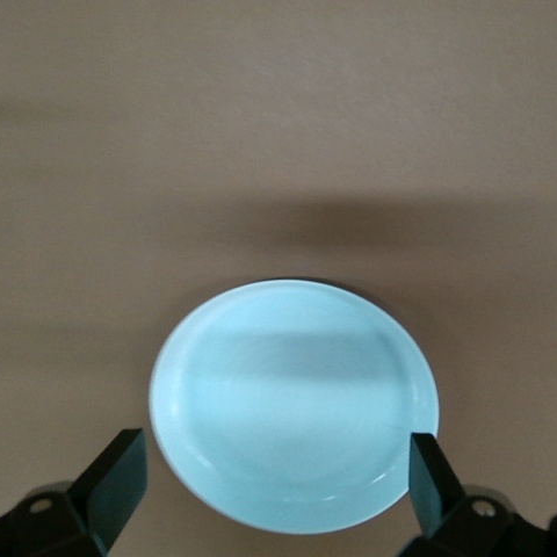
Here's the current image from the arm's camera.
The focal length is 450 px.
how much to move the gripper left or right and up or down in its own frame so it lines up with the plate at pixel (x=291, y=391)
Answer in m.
0.001 m left; 0.030 m down
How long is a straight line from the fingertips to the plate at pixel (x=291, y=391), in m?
0.137 m
